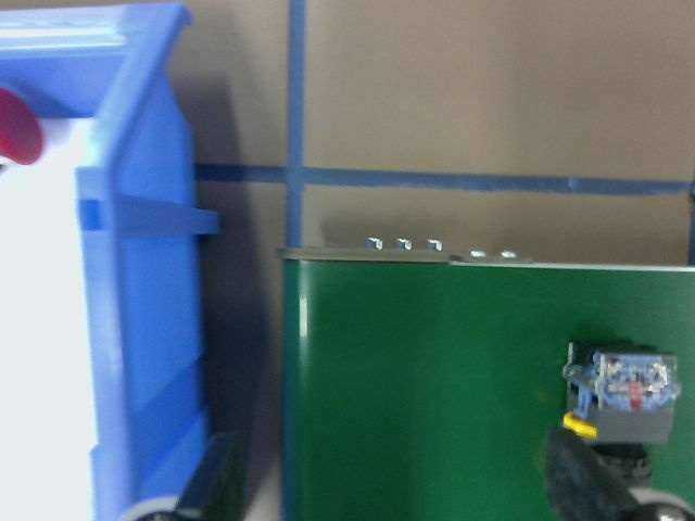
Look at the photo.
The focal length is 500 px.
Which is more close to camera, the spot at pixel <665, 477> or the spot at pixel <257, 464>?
The spot at pixel <665, 477>.
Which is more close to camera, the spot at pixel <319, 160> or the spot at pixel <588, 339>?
The spot at pixel <588, 339>.
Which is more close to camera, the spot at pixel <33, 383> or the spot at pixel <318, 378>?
The spot at pixel <318, 378>.
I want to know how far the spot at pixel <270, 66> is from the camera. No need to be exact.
12 in.
